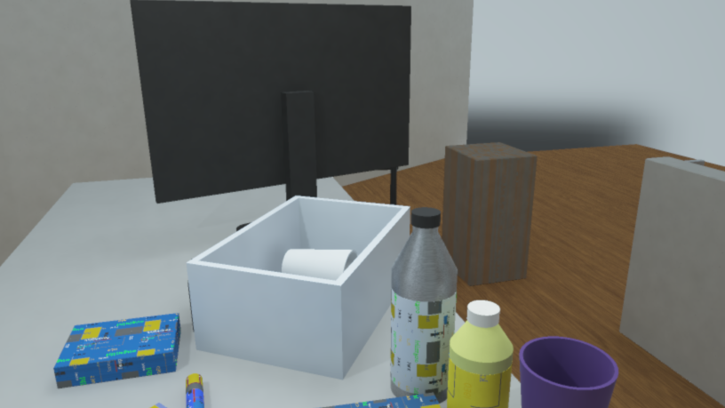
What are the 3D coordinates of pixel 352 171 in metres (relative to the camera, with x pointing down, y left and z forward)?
(-0.068, 0.021, 1.130)

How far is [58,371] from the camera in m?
0.615

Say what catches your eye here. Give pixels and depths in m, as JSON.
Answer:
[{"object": "box", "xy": [119, 350], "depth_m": 0.644}, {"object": "bottle", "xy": [479, 372], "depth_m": 0.508}, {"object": "battery", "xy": [195, 398], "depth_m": 0.574}]

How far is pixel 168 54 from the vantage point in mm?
891

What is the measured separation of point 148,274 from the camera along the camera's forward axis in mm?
918

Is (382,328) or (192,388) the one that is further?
(382,328)

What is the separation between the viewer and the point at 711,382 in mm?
1891

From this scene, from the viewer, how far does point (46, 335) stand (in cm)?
73.3

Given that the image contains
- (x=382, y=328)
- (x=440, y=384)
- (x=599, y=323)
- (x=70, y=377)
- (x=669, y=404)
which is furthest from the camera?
(x=599, y=323)

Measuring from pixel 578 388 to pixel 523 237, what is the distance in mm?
2404

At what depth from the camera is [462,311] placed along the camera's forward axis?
8.216 feet

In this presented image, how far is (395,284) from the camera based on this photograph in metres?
0.564

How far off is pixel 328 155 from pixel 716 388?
1671 mm

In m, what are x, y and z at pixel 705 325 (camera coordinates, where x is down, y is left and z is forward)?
(0.423, -1.193, 1.893)

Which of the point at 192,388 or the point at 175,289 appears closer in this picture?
the point at 192,388

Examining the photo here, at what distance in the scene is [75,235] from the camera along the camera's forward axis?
1.101 meters

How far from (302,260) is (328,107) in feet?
1.213

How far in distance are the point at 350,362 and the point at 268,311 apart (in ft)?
0.378
